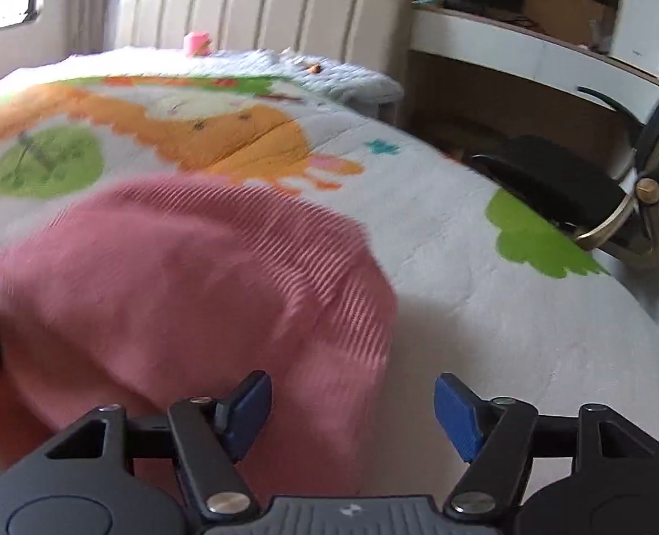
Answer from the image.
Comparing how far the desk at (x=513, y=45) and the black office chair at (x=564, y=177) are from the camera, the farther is the desk.
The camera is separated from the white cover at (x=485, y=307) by 26.5 cm.
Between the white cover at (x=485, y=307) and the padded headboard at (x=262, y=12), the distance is 154.5 cm.
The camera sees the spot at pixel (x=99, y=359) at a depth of 11.5 cm.
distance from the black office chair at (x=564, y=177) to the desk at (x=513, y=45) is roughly 58.2 cm
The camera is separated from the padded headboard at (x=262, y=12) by 137.7 cm.
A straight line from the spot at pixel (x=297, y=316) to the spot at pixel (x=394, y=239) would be 18.3 cm long.
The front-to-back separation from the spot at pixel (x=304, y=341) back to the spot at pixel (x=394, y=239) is 17.0 cm.
